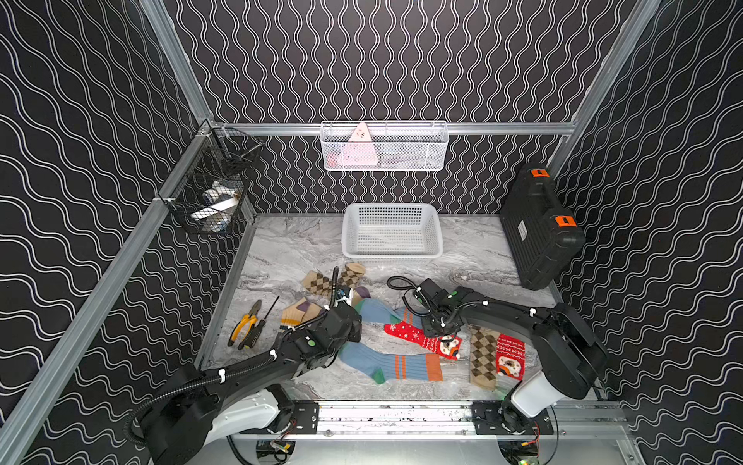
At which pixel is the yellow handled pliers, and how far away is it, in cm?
(241, 331), 91.0 cm
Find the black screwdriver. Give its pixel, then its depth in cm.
(253, 336), 87.8 cm
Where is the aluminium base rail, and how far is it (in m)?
(313, 422), 0.747 m
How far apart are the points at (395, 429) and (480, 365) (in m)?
0.301
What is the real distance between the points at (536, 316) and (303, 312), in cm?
66.9
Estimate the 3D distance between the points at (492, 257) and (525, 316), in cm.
61.3
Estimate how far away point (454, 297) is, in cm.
66.5
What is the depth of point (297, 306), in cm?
94.3
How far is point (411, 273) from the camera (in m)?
1.050
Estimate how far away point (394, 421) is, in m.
0.760
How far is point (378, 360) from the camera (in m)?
0.855
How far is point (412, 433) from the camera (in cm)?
75.1
